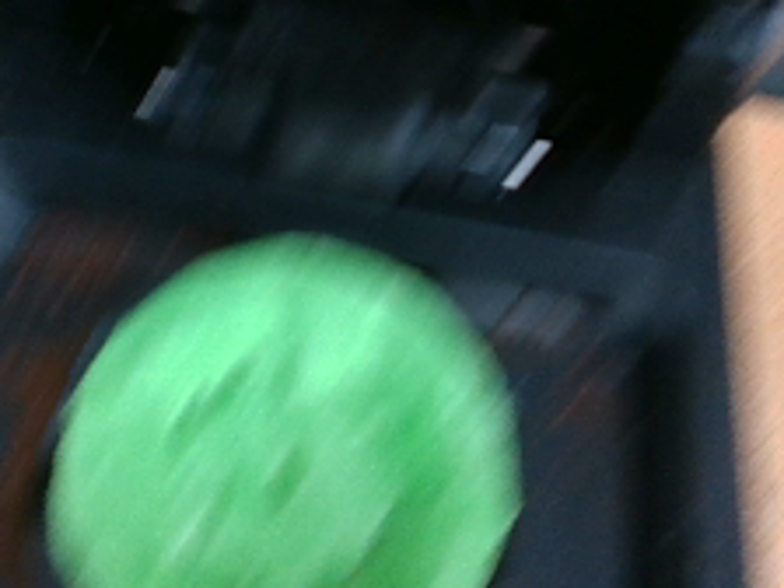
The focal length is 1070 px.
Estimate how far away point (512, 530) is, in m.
0.140
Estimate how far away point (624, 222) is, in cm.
15.7
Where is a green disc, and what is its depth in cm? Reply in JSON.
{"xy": [288, 435], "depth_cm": 13.7}
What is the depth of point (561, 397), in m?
0.152
